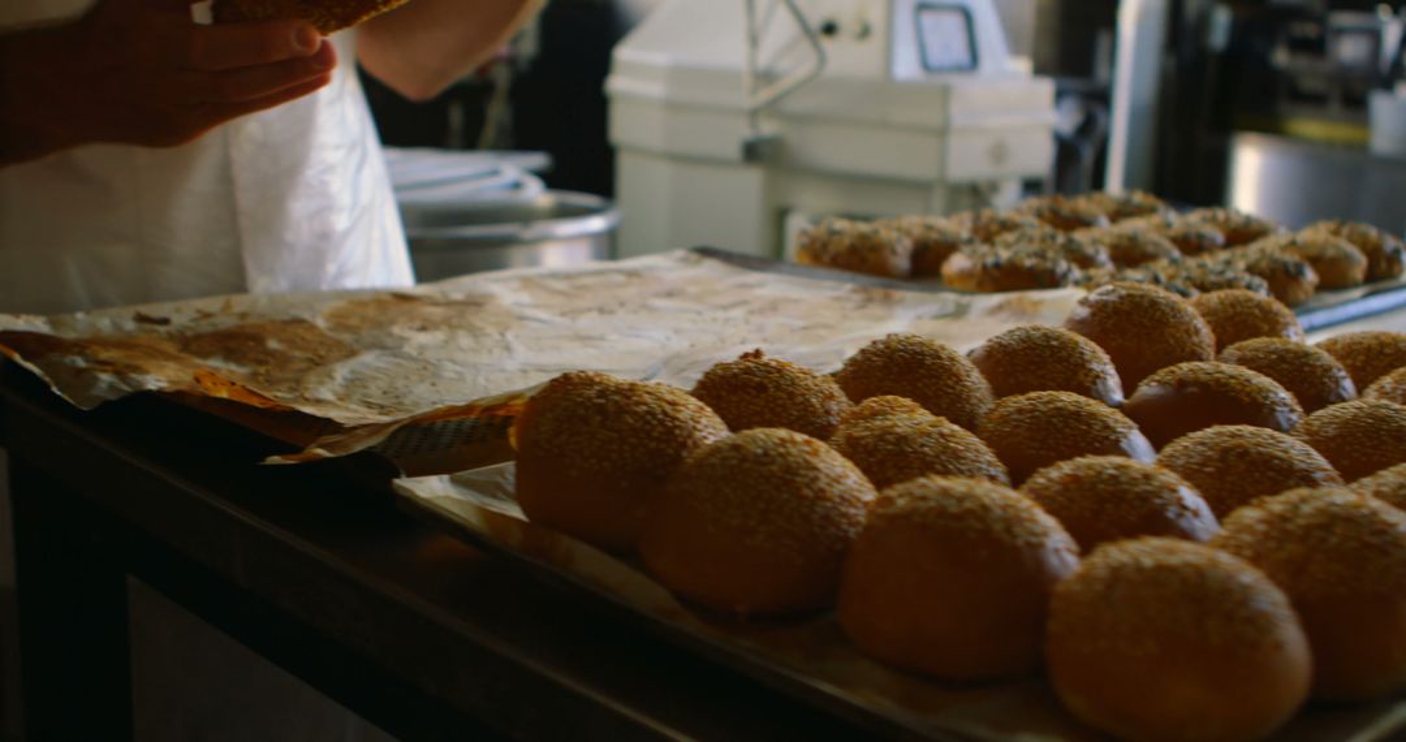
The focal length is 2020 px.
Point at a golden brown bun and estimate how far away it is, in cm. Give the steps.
Location: (954, 578)
Edges: (840, 598), (1075, 559)
Apparent span = √((1075 − 840)² + (598 − 559)²) = 238 px
True span ≈ 10.8 cm
Distance from the camera = focal length × true span ÷ apparent span = 2020 × 10.8 ÷ 238 = 91.7 cm
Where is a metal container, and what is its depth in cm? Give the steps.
Location: (508, 233)
Edges: (409, 240), (617, 223)
Apparent span = √((617 − 409)² + (240 − 223)²) = 209 px
True span ≈ 24.2 cm
Distance from the camera = focal length × true span ÷ apparent span = 2020 × 24.2 ÷ 209 = 233.9 cm
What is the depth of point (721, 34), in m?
3.11
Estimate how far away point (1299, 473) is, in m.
1.02
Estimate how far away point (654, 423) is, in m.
1.04
